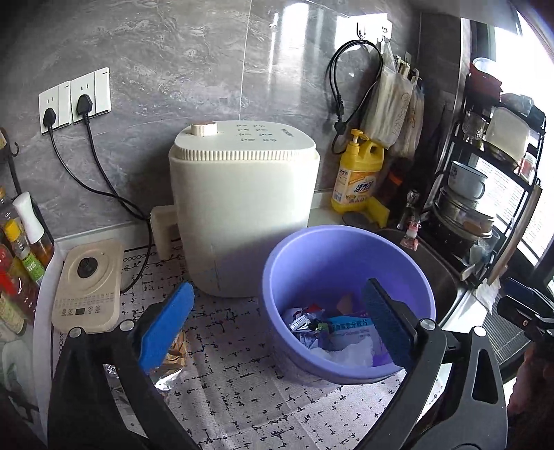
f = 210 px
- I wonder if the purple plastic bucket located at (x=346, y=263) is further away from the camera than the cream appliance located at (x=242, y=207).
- yes
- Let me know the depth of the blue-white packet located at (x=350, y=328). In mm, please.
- 236 mm
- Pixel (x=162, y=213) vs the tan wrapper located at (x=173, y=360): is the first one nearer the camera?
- no
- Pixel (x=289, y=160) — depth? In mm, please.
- 228 mm
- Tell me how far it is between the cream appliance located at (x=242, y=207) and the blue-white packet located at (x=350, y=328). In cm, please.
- 20.2 cm
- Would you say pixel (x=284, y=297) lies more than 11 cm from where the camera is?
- yes
